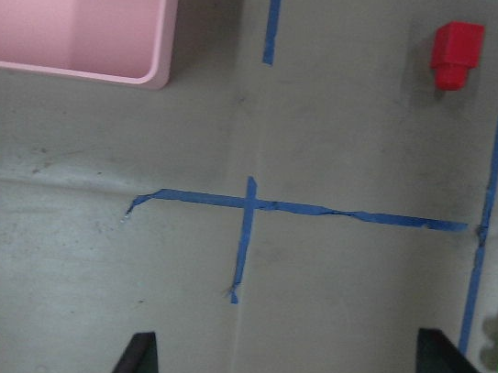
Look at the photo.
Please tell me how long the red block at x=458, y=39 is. Somewhere around 5.9 cm.
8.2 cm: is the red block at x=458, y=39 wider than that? no
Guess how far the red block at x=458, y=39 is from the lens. Estimated at 37.9 cm.
